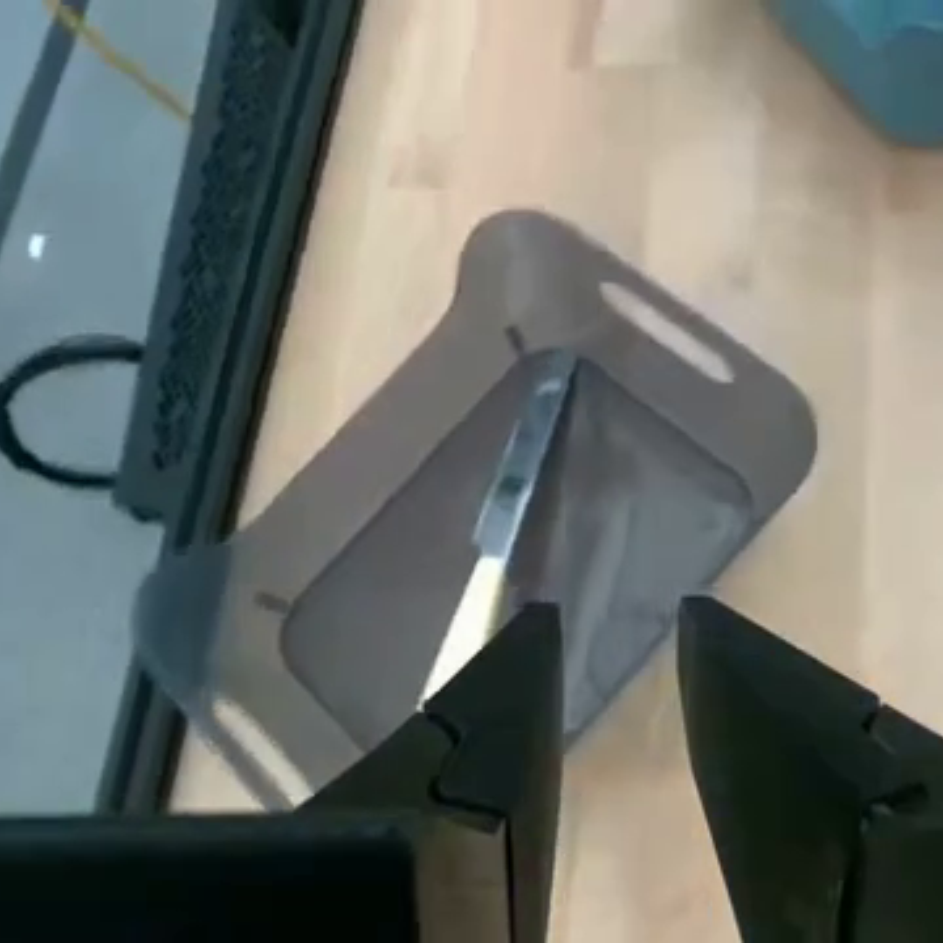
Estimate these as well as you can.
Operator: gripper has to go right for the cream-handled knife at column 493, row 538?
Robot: no
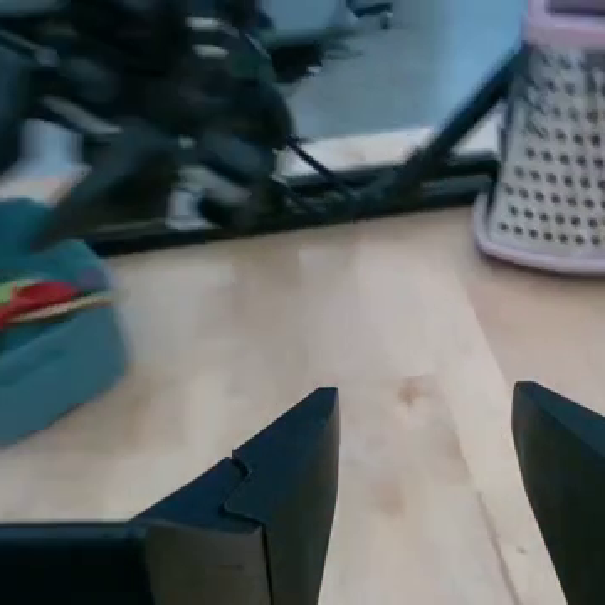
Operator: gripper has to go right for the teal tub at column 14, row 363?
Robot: no
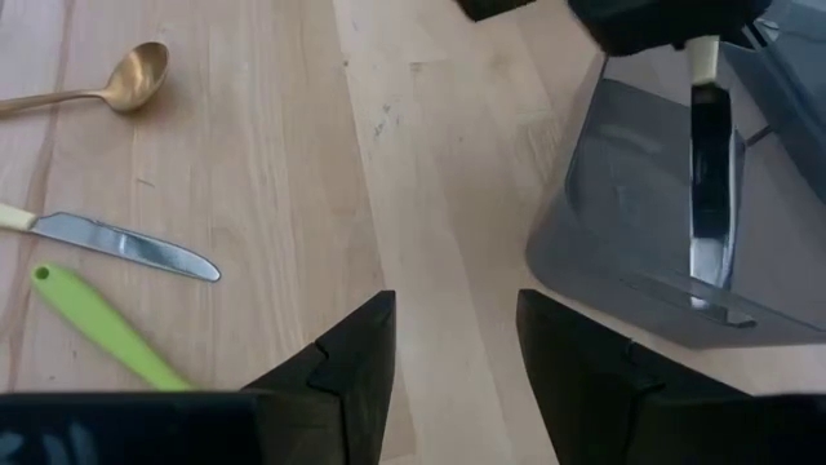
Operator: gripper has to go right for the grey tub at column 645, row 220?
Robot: yes
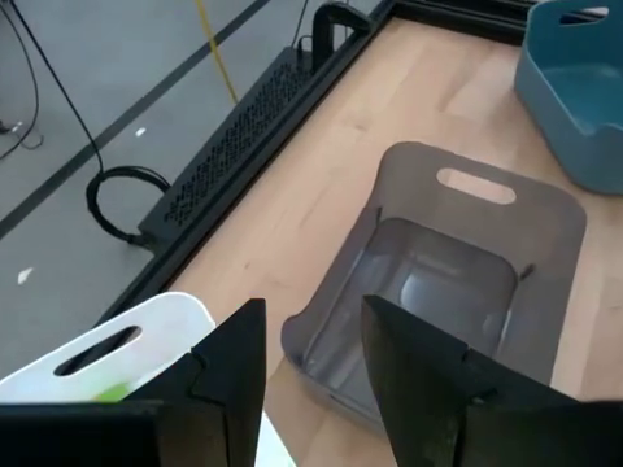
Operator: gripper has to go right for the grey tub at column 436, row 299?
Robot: yes
